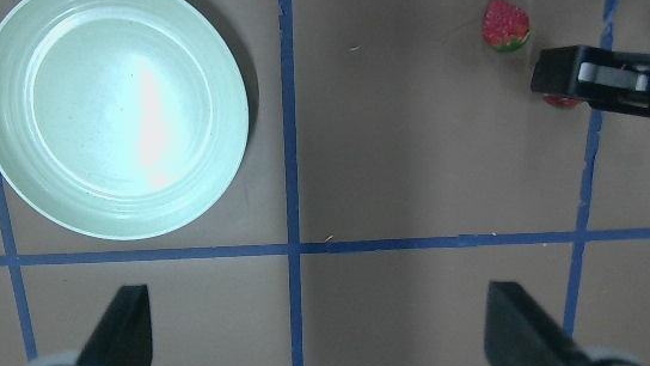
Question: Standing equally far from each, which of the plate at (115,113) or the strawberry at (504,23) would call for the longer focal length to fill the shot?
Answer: the strawberry

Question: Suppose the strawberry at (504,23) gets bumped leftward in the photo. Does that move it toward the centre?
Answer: yes

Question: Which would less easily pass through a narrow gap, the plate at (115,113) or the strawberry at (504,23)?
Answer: the plate

